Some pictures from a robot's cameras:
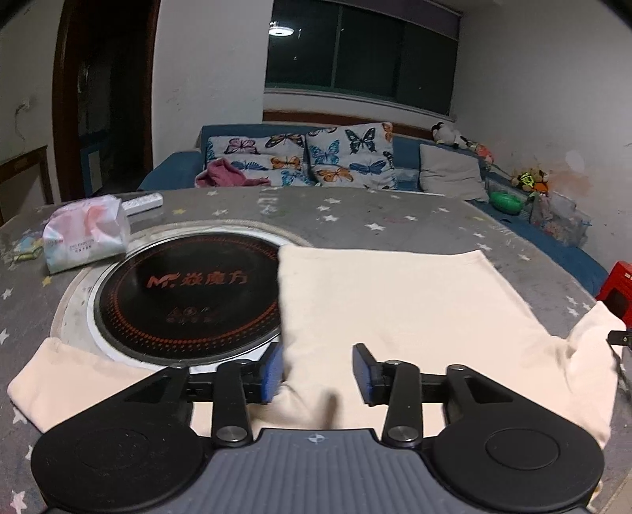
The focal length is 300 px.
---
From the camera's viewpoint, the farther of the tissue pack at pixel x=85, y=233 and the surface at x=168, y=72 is the surface at x=168, y=72.
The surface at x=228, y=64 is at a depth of 58 inches.
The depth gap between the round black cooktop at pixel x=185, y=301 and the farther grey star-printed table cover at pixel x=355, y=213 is 9 inches.
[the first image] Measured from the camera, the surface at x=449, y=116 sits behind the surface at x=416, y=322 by 94 inches.
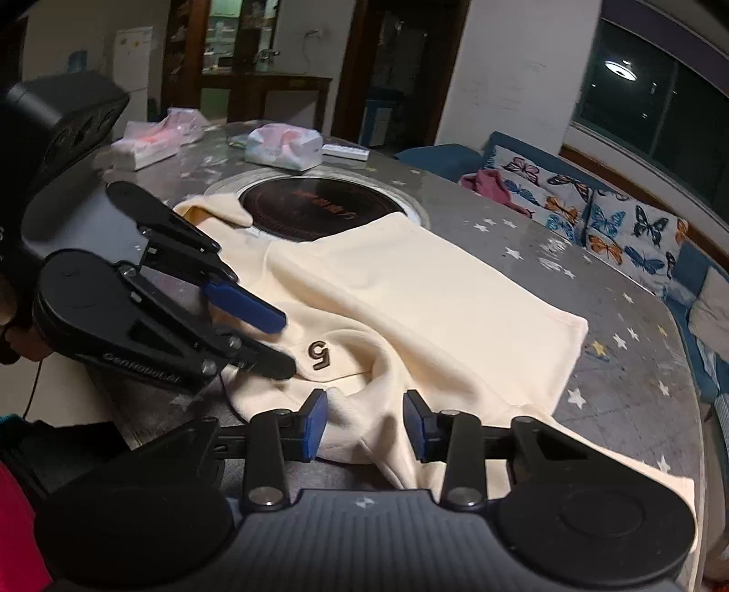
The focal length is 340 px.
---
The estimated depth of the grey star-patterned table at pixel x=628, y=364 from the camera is 12 inches.
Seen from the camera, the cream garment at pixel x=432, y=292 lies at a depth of 13 inches.
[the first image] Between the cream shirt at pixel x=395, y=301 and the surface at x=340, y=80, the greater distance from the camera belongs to the surface at x=340, y=80.
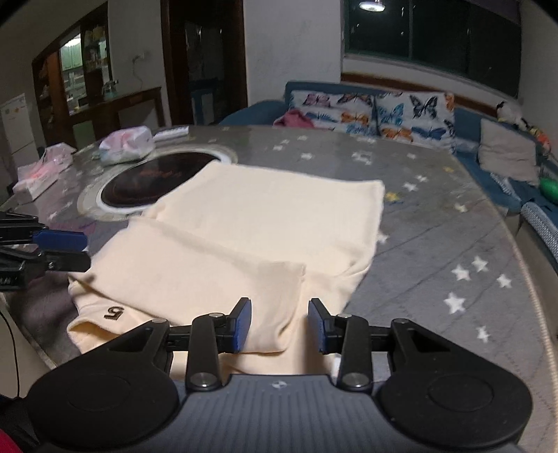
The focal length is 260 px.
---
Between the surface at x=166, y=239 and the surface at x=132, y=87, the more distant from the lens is the surface at x=132, y=87.
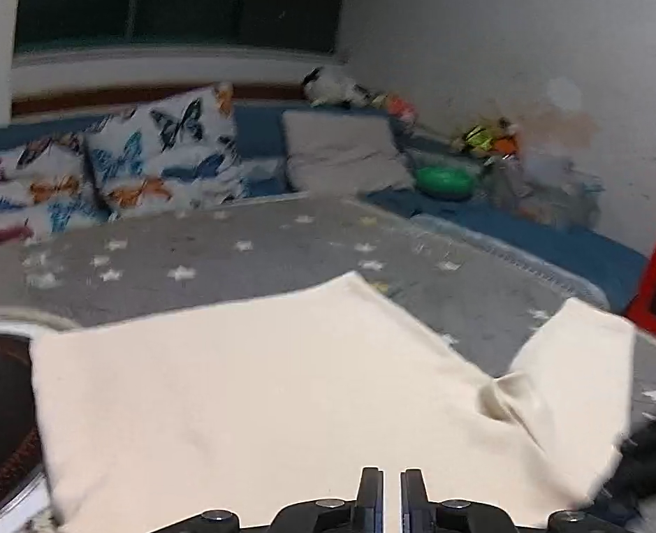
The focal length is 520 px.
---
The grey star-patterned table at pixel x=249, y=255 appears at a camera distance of 21 inches.
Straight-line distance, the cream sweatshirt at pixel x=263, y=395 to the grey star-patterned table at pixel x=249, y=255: 10 inches.
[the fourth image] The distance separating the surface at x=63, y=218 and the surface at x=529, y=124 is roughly 78 inches.
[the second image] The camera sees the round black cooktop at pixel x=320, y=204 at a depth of 18 inches.
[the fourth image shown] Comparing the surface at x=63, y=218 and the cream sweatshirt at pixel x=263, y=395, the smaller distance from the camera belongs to the cream sweatshirt at pixel x=263, y=395.
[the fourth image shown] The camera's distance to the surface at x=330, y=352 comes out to 14 inches.
